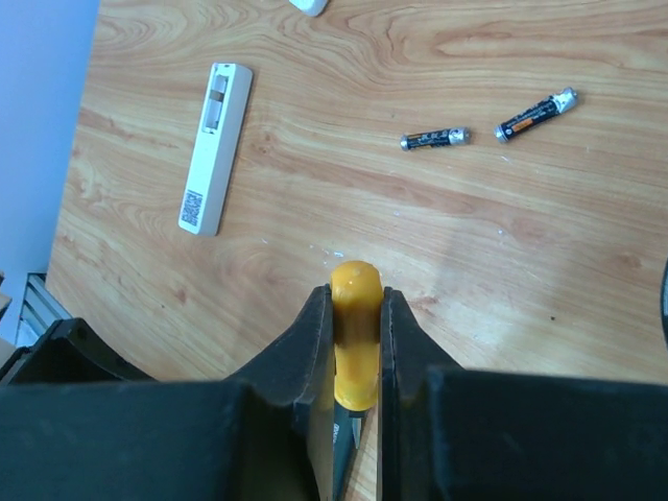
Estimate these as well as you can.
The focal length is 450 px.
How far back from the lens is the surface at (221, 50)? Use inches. 16.7 inches
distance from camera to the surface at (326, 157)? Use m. 0.330 metres
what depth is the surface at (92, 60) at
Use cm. 61.9 centimetres
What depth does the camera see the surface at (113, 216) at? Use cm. 54.7 centimetres
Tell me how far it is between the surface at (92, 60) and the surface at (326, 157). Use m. 0.473 metres
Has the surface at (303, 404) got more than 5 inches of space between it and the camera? no
